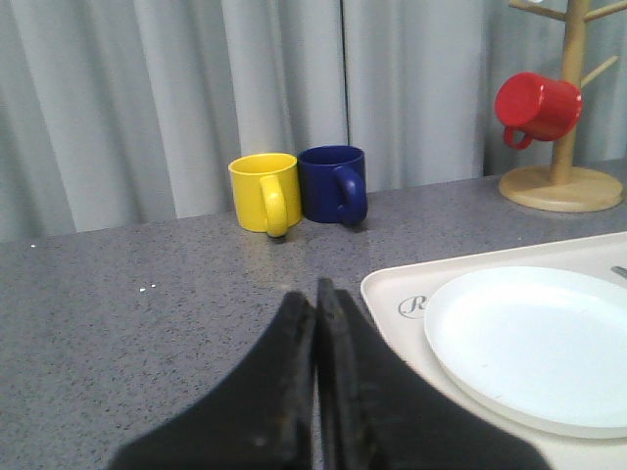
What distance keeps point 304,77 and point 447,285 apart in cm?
35.3

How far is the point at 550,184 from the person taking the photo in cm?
64.5

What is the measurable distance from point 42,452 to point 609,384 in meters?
0.39

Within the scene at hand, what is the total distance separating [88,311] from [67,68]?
311 millimetres

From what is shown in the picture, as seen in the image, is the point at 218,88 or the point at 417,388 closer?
the point at 417,388

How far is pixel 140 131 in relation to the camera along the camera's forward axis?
2.198 ft

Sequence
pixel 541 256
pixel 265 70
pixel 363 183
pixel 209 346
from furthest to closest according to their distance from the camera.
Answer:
pixel 265 70
pixel 363 183
pixel 541 256
pixel 209 346

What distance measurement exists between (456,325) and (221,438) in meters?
0.38

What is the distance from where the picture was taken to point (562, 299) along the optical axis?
42.2 cm

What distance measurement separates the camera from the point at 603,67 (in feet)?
2.02

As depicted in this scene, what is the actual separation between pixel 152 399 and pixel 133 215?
38.5 cm

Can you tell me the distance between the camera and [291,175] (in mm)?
604

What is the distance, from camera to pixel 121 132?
664 mm

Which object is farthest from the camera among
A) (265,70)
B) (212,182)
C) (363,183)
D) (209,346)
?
(212,182)

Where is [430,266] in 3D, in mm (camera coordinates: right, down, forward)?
(117, 54, 486)

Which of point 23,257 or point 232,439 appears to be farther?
point 23,257

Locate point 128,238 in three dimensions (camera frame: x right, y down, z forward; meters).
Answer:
(-0.246, 0.034, 0.641)

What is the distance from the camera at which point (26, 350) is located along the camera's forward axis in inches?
17.15

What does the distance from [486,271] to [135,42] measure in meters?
0.51

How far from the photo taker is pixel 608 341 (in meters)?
0.37

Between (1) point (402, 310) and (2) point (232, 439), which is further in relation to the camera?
(1) point (402, 310)

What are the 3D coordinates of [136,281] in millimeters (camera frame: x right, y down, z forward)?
(-196, 75, 531)

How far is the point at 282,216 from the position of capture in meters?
0.56
